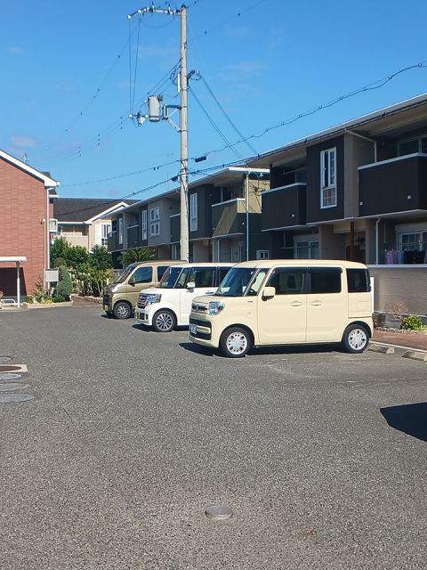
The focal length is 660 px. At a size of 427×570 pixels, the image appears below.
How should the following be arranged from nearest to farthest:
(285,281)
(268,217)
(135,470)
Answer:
(135,470) < (285,281) < (268,217)

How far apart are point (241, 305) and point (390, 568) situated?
31.4 ft

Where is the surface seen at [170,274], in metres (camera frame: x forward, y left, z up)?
(19.66, 1.29, 0.31)

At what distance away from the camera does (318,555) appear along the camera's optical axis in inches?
168

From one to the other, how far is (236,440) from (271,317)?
22.3 ft

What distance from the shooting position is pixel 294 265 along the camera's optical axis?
45.9ft

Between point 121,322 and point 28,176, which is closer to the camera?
point 121,322

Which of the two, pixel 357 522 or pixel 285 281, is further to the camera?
pixel 285 281

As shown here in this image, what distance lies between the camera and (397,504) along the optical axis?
17.1 ft

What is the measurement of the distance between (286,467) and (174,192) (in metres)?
35.4

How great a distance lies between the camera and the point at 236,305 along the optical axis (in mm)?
13523

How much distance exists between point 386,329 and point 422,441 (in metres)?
11.0

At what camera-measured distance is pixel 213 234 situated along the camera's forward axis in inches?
1363

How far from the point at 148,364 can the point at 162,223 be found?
31.6m

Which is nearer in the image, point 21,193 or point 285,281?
point 285,281

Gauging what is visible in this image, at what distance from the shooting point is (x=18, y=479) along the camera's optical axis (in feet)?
18.9

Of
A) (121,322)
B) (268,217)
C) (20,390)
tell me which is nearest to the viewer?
(20,390)

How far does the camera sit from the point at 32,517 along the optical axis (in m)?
4.91

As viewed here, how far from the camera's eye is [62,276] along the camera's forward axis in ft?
115

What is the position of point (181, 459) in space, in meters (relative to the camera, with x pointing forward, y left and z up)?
(6.38, 0.31, -1.69)

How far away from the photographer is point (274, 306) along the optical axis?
13750mm

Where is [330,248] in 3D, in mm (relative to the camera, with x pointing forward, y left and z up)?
(25625, -4559, 1404)

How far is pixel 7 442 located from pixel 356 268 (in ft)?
30.9
